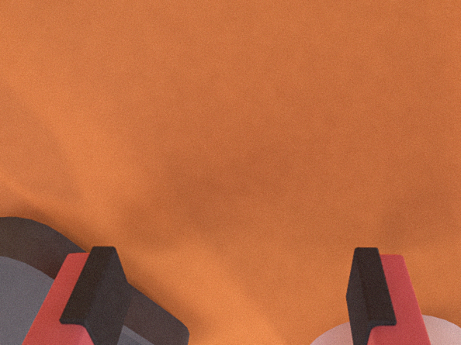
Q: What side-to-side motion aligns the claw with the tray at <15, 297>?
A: left by 76 mm
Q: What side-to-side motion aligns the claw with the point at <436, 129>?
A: right by 48 mm
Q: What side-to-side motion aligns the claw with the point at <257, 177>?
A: right by 6 mm
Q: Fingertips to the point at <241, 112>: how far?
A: 44 mm
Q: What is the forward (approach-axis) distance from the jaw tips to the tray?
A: 11 mm
